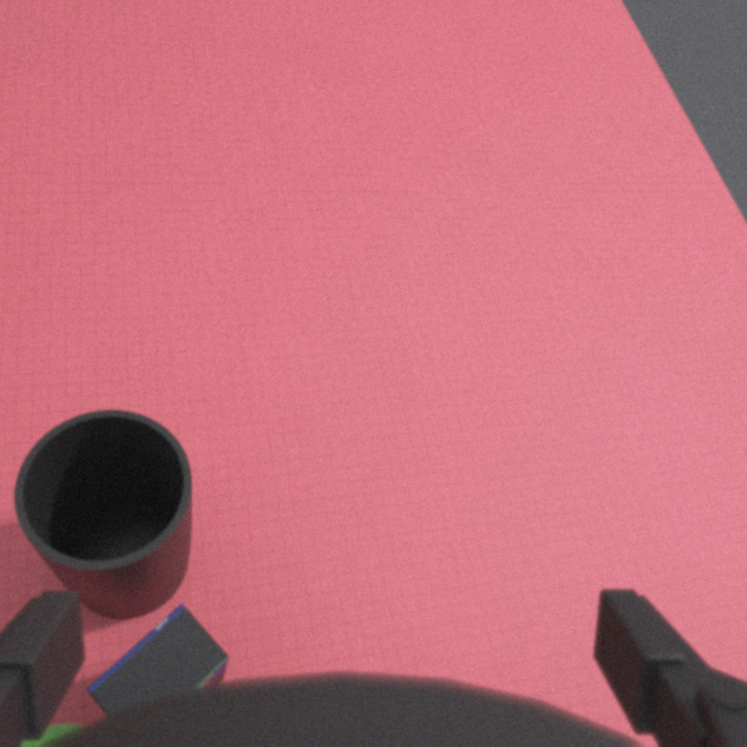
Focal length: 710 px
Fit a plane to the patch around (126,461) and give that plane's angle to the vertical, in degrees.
1

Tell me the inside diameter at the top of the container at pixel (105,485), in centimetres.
5.9

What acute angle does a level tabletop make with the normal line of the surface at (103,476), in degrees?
1

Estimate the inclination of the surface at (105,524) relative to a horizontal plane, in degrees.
0

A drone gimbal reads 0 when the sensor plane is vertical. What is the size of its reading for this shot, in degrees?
58

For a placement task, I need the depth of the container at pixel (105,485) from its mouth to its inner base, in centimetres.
10.5

